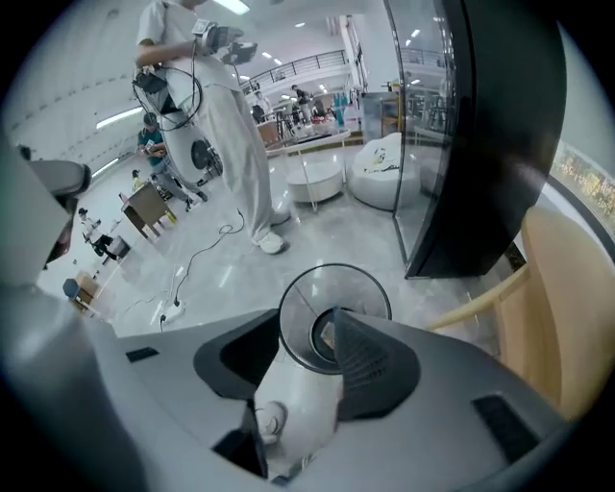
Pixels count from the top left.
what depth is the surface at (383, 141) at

The distance between the lens and the surface at (383, 141) is 105.7 centimetres.

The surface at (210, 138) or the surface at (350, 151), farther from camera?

Depth comparison of the surface at (210, 138) and the surface at (350, 151): the farther is the surface at (350, 151).

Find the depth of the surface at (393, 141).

The depth at the surface at (393, 141) is 100.9 centimetres.

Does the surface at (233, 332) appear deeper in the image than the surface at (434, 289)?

Nope.

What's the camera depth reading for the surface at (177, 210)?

The distance from the camera to the surface at (177, 210) is 217.7 centimetres.

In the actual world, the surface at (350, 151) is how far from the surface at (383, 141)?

The Euclidean distance from the surface at (350, 151) to the surface at (383, 141) measures 107.7 centimetres.

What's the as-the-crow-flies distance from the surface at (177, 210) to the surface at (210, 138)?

The real-world distance between the surface at (177, 210) and the surface at (210, 138) is approximately 275.4 centimetres.

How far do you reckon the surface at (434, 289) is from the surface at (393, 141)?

The surface at (434, 289) and the surface at (393, 141) are 122.4 centimetres apart.

